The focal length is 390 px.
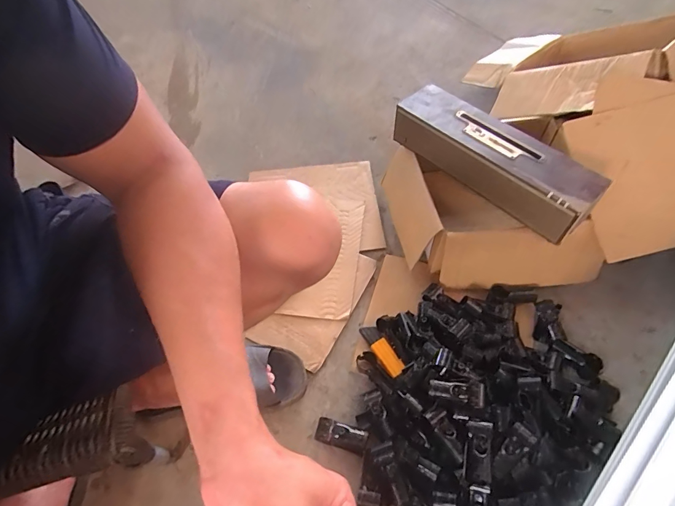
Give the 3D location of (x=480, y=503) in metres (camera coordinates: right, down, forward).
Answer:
(0.200, 0.351, 0.542)

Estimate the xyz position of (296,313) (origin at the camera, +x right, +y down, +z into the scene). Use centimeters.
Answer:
(-7.9, 11.7, 74.6)

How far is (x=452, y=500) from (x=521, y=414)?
155mm

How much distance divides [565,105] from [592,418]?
638mm

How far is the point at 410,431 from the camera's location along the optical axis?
0.60 meters

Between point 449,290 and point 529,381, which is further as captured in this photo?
point 449,290

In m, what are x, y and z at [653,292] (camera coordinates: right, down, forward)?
(0.603, 0.076, 0.738)

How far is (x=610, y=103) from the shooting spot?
2.332ft

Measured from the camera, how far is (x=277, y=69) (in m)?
1.28

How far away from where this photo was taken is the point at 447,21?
1393 mm

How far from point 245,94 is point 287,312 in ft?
2.64

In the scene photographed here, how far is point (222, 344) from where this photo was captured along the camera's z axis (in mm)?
303

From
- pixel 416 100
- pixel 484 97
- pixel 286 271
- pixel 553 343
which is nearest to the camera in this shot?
pixel 286 271

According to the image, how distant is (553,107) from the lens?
87.3cm

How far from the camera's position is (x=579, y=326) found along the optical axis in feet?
2.31

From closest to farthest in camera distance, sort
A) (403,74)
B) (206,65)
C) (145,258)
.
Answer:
(145,258) → (403,74) → (206,65)

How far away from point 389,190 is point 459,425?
496mm

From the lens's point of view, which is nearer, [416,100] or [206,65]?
[416,100]

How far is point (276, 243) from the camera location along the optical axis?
0.37 metres

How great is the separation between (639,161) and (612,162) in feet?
0.14

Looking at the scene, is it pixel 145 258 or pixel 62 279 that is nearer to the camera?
pixel 145 258

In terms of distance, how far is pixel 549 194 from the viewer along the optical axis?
611 mm

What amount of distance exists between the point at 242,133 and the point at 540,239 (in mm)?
808
